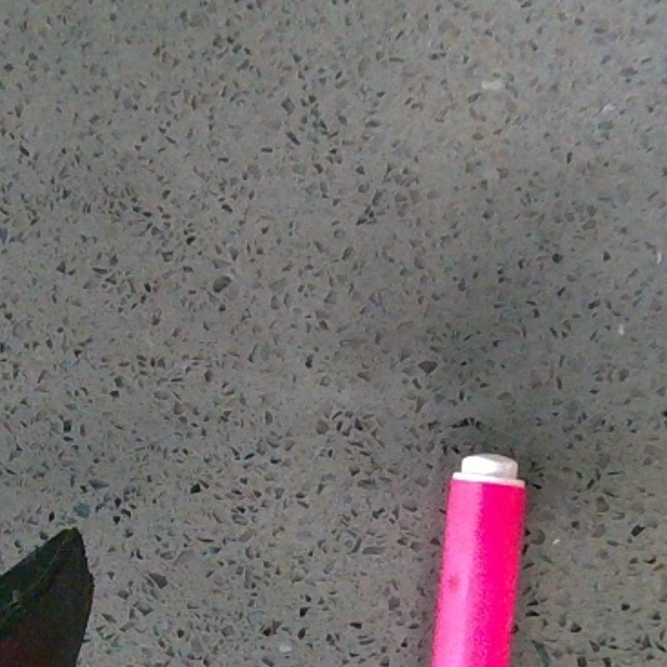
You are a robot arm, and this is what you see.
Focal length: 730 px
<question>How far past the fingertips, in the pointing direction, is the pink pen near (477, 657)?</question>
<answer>about 2.3cm</answer>
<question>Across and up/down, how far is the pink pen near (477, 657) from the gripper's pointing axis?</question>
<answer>right: 2.5cm; down: 4.9cm</answer>
